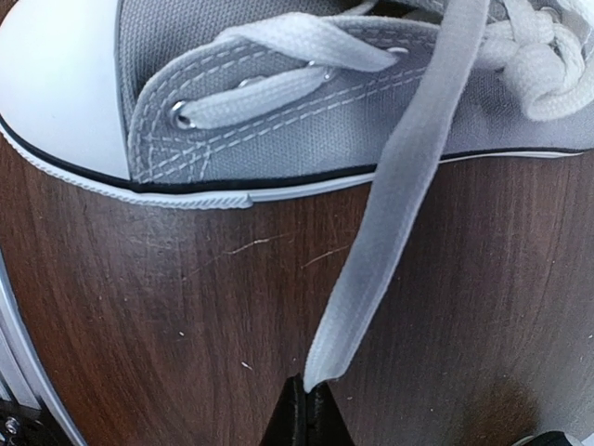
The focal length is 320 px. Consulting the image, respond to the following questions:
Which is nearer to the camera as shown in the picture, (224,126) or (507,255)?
(224,126)

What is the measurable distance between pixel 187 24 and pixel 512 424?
316mm

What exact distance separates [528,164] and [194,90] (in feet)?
0.481

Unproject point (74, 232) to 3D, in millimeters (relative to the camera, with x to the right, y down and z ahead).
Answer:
(-94, 5, 107)

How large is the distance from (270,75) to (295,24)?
0.013 meters

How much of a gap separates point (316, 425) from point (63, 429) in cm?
19.3

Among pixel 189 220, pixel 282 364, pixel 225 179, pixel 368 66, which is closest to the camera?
pixel 368 66

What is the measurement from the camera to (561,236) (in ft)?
0.450

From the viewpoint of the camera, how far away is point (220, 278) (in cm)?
11.9

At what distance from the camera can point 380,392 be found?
0.145 m

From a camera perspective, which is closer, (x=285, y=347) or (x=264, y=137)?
(x=264, y=137)

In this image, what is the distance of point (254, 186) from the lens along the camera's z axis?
0.086m

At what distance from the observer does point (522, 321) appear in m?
0.148

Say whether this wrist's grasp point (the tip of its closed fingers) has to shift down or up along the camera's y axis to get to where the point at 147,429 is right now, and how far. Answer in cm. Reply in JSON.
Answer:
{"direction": "down", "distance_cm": 6.5}

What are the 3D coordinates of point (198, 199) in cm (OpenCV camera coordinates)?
(-2.9, -0.6, 8.5)

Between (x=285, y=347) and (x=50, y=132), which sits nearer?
(x=50, y=132)

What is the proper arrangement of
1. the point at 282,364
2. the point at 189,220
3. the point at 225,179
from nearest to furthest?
the point at 225,179
the point at 189,220
the point at 282,364

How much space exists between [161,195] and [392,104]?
68 millimetres

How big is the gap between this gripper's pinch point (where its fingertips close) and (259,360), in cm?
4.5

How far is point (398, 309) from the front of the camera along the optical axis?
0.133 metres

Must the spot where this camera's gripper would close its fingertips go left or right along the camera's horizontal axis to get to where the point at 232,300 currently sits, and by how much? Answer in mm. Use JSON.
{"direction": "left", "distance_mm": 29}

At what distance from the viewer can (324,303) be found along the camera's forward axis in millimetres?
127

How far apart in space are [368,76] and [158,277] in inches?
4.10

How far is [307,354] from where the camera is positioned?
13.4 cm

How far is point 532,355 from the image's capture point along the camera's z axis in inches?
6.27

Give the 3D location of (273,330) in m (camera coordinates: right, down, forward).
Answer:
(-0.012, 0.046, 0.128)

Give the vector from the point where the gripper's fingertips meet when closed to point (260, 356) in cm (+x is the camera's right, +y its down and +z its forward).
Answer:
(-2.0, 0.6, 3.8)
